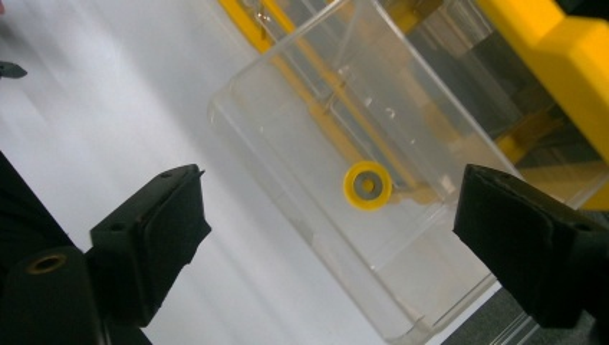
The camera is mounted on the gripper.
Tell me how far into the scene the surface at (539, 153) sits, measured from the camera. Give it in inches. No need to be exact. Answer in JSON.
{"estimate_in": 7}

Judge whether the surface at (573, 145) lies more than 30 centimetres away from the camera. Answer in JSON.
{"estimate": false}

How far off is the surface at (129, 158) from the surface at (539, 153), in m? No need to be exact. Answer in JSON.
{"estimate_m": 0.41}

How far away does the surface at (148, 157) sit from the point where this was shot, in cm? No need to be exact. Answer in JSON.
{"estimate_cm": 39}

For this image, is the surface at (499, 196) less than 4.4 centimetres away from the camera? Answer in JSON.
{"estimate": false}

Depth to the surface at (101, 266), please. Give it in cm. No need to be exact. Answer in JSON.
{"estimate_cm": 7}

